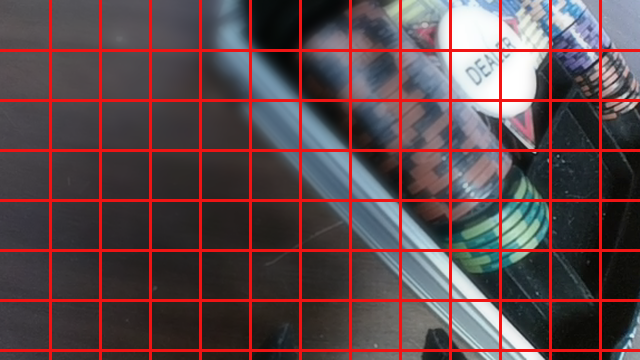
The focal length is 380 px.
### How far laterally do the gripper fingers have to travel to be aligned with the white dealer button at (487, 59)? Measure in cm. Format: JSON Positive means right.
{"right_cm": 4.6}

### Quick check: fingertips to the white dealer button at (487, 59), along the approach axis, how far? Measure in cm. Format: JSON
{"answer_cm": 6.8}

